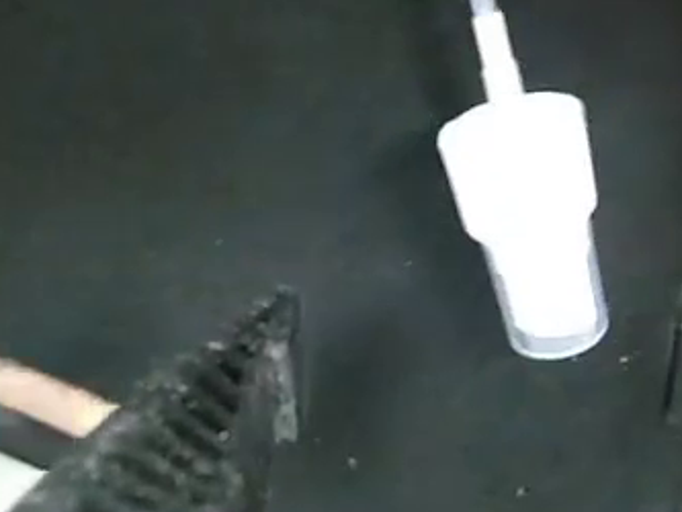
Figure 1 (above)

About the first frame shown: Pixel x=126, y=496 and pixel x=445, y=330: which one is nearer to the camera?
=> pixel x=126, y=496
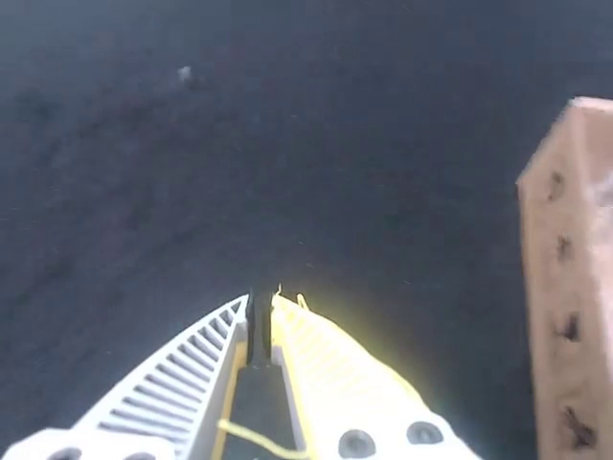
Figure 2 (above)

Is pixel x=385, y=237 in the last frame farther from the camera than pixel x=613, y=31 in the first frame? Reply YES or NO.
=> YES
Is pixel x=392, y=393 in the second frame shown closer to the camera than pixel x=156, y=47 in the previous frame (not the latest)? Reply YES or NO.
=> YES
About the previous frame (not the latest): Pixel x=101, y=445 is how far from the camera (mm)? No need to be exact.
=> 101
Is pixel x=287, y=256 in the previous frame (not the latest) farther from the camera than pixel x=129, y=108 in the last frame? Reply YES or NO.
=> NO
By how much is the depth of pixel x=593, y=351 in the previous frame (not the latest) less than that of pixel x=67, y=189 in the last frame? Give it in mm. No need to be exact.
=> 56
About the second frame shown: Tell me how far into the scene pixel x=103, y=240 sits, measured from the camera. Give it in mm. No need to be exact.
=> 216
